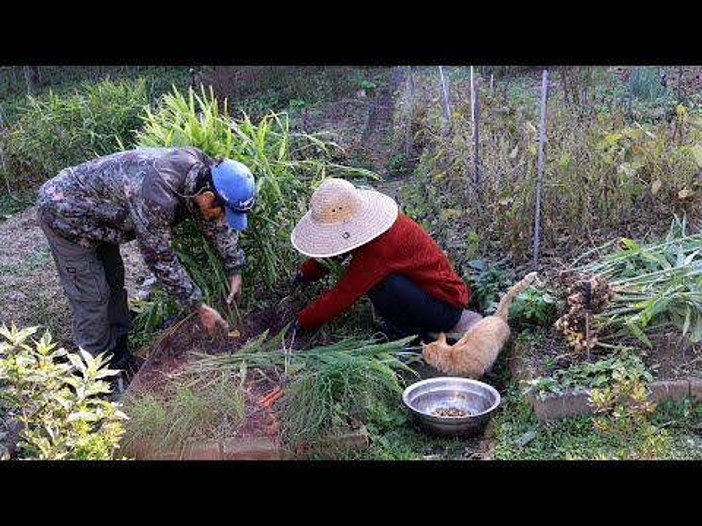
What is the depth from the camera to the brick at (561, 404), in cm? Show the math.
Opposite edges: (533, 408), (589, 402)
Physical span parallel to the image plane: about 24.3 cm
Apparent span = sqrt((589 - 533)^2 + (408 - 402)^2) = 56 px
Focal length: about 790 px
Distance from the camera = focal length * physical span / apparent span = 790 * 24.3 / 56 = 342.8 cm
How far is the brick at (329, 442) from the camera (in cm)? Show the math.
Opposite edges: (283, 457), (368, 434)
Physical span parallel to the image plane: about 36.6 cm
Apparent span = sqrt((368 - 283)^2 + (457 - 434)^2) = 88 px
Distance from the camera = focal length * physical span / apparent span = 790 * 36.6 / 88 = 328.6 cm
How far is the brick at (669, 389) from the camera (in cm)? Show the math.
Opposite edges: (649, 391), (689, 389)
Physical span parallel to the image plane: about 17.0 cm
Apparent span = sqrt((689 - 649)^2 + (391 - 389)^2) = 40 px
Distance from the camera = focal length * physical span / apparent span = 790 * 17.0 / 40 = 335.8 cm
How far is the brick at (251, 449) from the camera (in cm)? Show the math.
Opposite edges: (222, 448), (279, 448)
Physical span parallel to the image plane: about 23.6 cm
Apparent span = 279 - 222 = 57 px
Distance from the camera = focal length * physical span / apparent span = 790 * 23.6 / 57 = 327.1 cm
